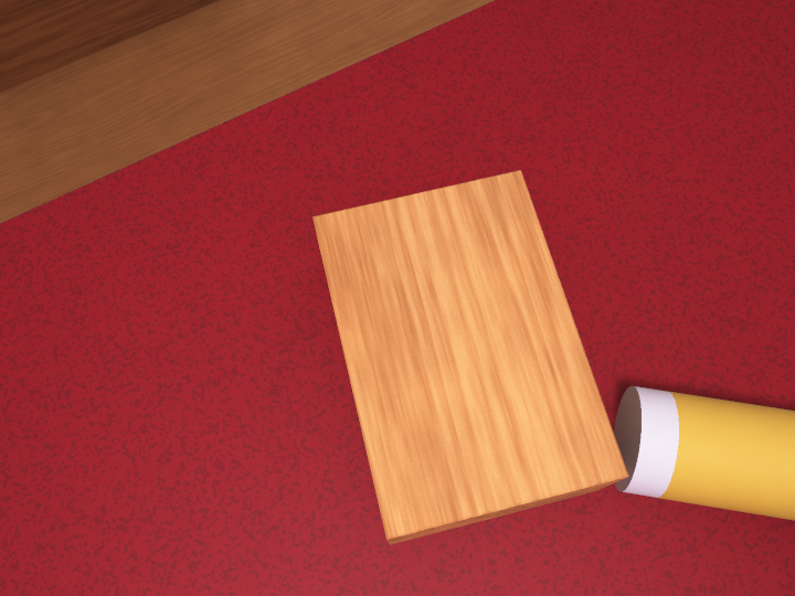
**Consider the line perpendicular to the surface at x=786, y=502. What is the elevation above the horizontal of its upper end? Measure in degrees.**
35°.

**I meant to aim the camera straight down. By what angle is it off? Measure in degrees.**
21°.

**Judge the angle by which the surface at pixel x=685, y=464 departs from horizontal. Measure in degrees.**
29°.

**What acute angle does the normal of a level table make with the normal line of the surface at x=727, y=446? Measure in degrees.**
4°.

